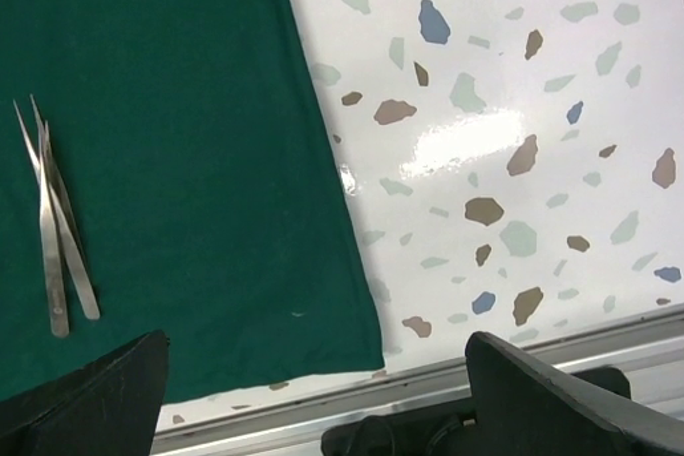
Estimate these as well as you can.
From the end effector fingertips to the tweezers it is 21.4 centimeters.
